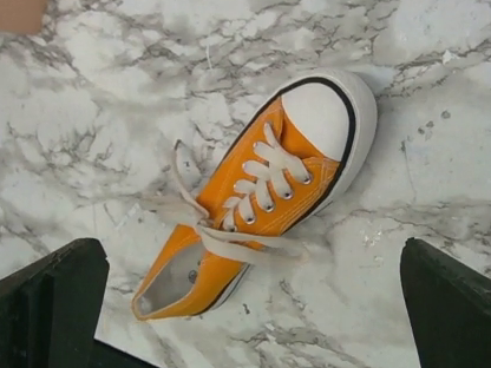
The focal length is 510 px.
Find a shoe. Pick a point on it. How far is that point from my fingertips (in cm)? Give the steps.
Where the fingertips would meet: pixel (251, 248), depth: about 14.9 cm
Shoe: pixel (289, 168), depth: about 34.2 cm
Ahead = object depth - fingertip depth = 34.2 - 14.9 = 19.3 cm
Right of the fingertips: about 1.9 cm
Down from the fingertips: about -2.9 cm
Total distance = sqrt(ahead^2 + right^2 + down^2) = sqrt(19.3^2 + 1.9^2 + (-2.9)^2) = 19.6 cm
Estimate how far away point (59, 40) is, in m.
0.52
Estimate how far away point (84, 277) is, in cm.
13.1
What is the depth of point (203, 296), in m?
0.40
